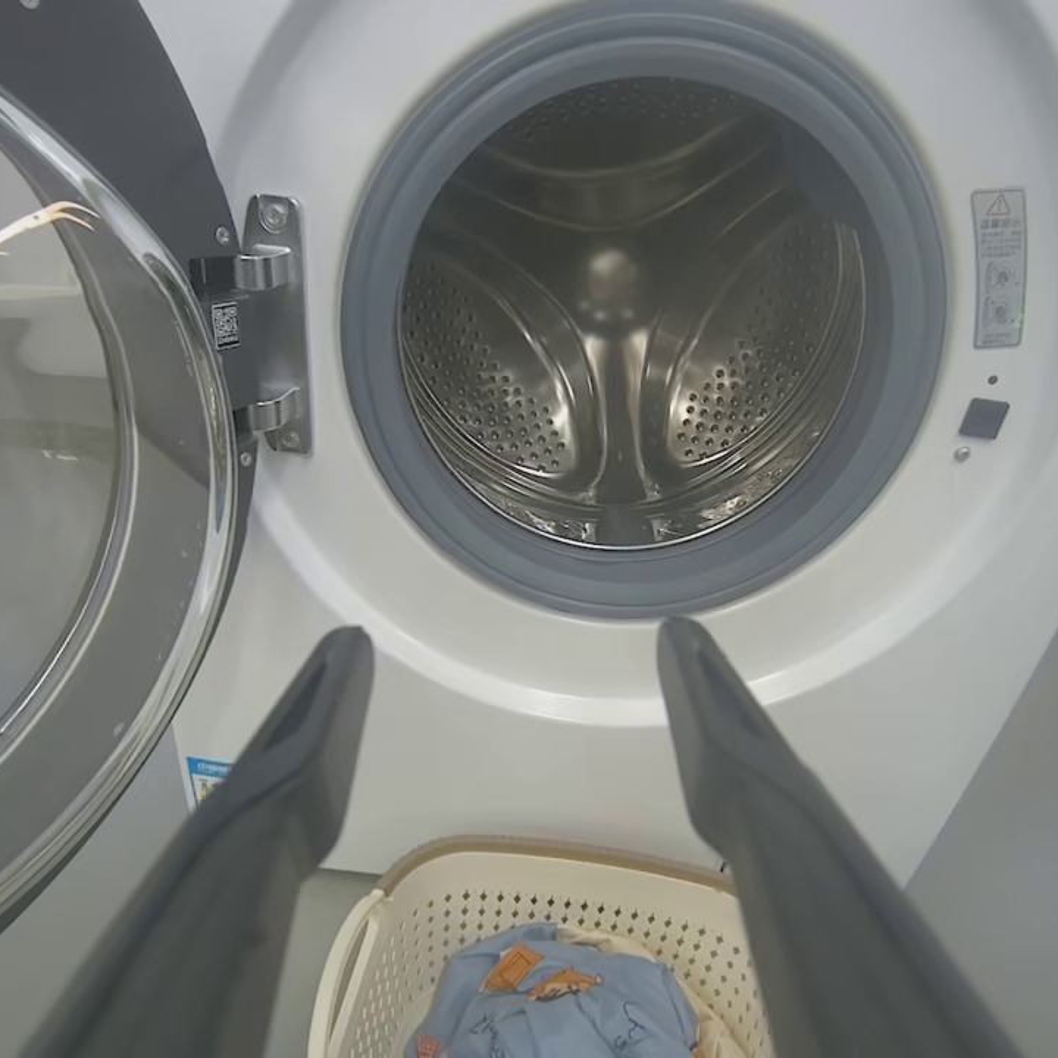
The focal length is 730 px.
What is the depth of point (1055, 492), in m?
0.397
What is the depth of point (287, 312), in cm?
37.1
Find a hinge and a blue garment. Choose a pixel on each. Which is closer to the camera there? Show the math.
Hinge: at (250, 284), depth ≈ 34.8 cm
Blue garment: at (544, 997), depth ≈ 42.3 cm
Compare the depths: 34.8 < 42.3
Closer to the camera: hinge
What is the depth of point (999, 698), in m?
0.463
